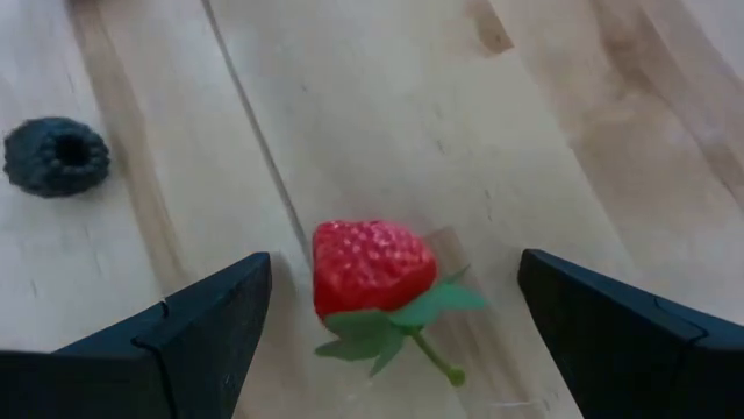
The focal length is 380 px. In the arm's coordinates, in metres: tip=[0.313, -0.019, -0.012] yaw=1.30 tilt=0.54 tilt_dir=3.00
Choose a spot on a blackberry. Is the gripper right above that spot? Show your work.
Blackberry: at (58, 161)
Where the gripper would land: (406, 272)
Gap right in the image ≈ -0.094 m
Gap up in the image ≈ 0.029 m
Image right, in the arm's axes = (cos(yaw), sin(yaw)) = (cos(1.30), sin(1.30)) = (0.267, 0.964)
Image up, in the arm's axes = (-sin(yaw), cos(yaw)) = (-0.964, 0.267)
Move = gap right * image right + gap up * image up = -0.094 * (0.267, 0.964) + 0.029 * (-0.964, 0.267) = (-0.053, -0.083) m
Target = tip + move = (0.313, -0.019) + (-0.053, -0.083) = (0.260, -0.102) m
Distance to move = sqrt((-0.053)^2 + (-0.083)^2) = 0.098 m
Lined up (within 0.02 m)? 0.098 >= 0.02, so no
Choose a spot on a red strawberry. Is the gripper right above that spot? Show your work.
Red strawberry: at (376, 263)
Where the gripper would land: (406, 272)
Gap right in the image ≈ -0.008 m
Gap up in the image ≈ 0.002 m
Image right, in the arm's axes = (cos(yaw), sin(yaw)) = (cos(1.30), sin(1.30)) = (0.267, 0.964)
Image up, in the arm's axes = (-sin(yaw), cos(yaw)) = (-0.964, 0.267)
Move = gap right * image right + gap up * image up = -0.008 * (0.267, 0.964) + 0.002 * (-0.964, 0.267) = (-0.004, -0.007) m
Target = tip + move = (0.313, -0.019) + (-0.004, -0.007) = (0.309, -0.026) m
Distance to move = sqrt((-0.004)^2 + (-0.007)^2) = 0.008 m
Lined up (within 0.02 m)? 0.008 < 0.02, so yes
